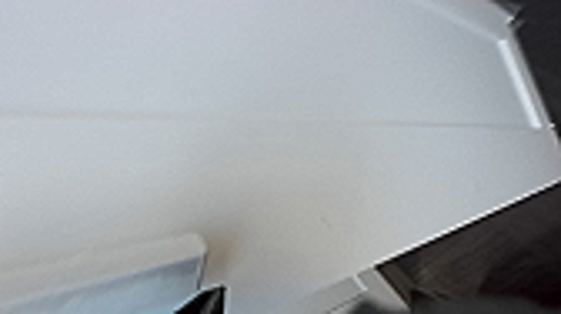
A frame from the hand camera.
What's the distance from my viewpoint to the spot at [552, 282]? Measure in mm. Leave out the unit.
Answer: 665
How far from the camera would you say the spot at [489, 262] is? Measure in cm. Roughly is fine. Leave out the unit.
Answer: 76
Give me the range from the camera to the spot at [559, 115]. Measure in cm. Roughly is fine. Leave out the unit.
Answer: 64
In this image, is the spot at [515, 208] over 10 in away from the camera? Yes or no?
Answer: Yes.
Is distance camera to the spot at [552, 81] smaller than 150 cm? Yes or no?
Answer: Yes.
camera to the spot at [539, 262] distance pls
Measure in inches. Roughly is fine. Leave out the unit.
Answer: 27
